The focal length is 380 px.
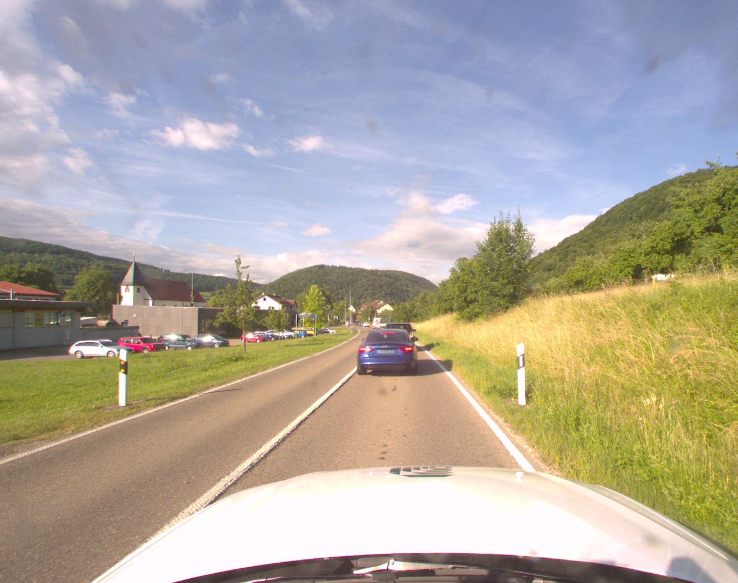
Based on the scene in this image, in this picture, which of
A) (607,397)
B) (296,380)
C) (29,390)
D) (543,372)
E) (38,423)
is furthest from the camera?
(29,390)

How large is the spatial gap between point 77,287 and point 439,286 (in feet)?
225

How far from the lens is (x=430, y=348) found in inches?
851

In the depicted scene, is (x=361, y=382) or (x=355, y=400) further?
(x=361, y=382)

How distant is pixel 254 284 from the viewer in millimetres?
32649

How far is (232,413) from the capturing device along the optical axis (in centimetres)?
691

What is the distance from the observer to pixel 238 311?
3056 cm

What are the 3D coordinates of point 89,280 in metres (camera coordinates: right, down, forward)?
(-52.83, -1.76, 80.82)

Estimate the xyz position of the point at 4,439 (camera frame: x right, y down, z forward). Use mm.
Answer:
(-5057, 2082, 5874)

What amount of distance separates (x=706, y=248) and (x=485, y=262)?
41.5 feet

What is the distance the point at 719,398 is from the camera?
172 inches

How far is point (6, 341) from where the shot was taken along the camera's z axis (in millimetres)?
41226

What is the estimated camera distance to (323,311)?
60572 mm

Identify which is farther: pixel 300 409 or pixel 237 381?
pixel 237 381

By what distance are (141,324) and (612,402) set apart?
72652 millimetres

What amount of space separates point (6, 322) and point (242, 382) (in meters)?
43.9

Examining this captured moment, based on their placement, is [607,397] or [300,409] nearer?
[607,397]

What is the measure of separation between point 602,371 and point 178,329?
67.8m

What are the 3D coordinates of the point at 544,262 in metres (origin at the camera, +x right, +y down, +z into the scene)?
(12.94, -2.10, 26.60)

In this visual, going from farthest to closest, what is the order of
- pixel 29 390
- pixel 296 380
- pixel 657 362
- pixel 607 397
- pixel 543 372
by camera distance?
pixel 29 390
pixel 296 380
pixel 543 372
pixel 657 362
pixel 607 397

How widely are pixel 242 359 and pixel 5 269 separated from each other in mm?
96277

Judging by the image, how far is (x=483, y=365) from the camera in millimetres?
10973

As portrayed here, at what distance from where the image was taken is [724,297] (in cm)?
723
